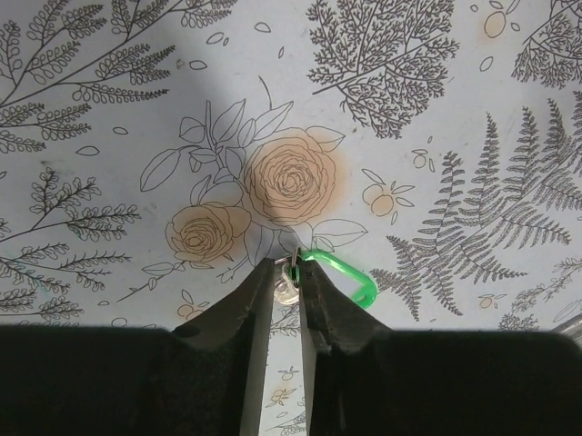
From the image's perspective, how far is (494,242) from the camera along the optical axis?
0.183 m

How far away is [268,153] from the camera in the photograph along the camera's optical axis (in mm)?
135

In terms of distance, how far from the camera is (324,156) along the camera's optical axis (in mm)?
141

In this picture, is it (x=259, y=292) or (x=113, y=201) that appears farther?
(x=113, y=201)

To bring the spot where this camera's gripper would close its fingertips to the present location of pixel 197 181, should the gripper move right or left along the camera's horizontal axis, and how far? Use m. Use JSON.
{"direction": "left", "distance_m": 0.032}

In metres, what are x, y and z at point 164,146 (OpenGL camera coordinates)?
(-0.046, 0.027, -0.125)

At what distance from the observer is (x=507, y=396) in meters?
0.030

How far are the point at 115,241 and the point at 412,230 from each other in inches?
5.07

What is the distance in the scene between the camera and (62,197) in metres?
0.124

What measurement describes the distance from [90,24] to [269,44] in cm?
5.5

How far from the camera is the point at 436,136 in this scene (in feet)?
0.488

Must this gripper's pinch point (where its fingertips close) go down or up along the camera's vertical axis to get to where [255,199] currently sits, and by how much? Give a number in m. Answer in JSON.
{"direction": "up", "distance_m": 0.028}

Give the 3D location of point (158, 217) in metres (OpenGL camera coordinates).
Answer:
(-0.052, 0.002, -0.136)

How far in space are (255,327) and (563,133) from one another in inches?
6.73

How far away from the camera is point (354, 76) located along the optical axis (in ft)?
0.428

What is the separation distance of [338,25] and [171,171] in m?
0.079

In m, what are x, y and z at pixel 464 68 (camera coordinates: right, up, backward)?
(0.068, 0.061, -0.139)

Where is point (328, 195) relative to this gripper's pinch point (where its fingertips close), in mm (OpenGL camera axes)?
(19, 30, 0)

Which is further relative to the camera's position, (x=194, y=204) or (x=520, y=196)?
(x=520, y=196)

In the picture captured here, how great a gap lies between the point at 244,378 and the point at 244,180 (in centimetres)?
8.8

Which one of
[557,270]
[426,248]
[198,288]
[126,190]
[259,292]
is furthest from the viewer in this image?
[557,270]

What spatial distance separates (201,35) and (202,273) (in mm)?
91

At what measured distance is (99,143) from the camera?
12.0 centimetres

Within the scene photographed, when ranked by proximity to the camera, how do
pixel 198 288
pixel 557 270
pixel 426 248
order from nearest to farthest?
pixel 198 288 → pixel 426 248 → pixel 557 270

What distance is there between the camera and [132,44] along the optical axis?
0.361 ft

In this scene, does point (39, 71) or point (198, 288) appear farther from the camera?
point (198, 288)

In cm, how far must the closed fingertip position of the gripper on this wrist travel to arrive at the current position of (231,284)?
2.6
